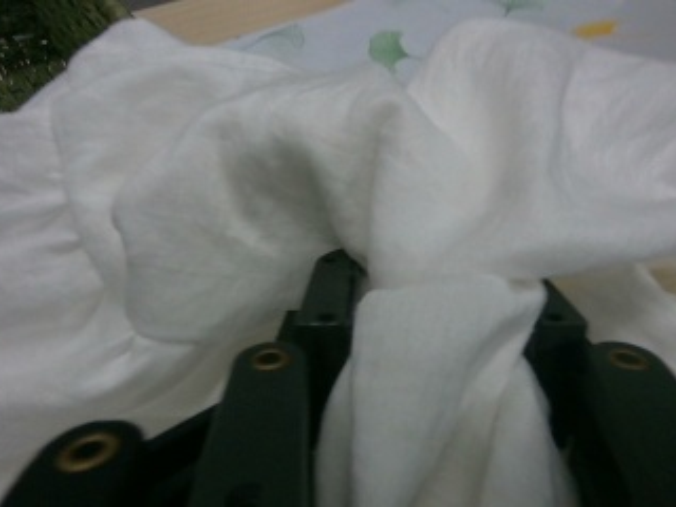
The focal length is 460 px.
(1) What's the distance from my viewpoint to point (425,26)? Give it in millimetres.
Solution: It's 380 mm away.
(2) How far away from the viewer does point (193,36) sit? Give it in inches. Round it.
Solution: Roughly 14 in.
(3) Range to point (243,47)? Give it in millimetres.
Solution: Roughly 345 mm from the viewpoint.
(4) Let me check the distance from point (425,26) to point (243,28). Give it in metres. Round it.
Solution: That's roughly 0.15 m.
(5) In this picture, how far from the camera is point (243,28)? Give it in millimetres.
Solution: About 361 mm from the camera.
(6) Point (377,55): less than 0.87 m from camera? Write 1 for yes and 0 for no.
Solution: 1
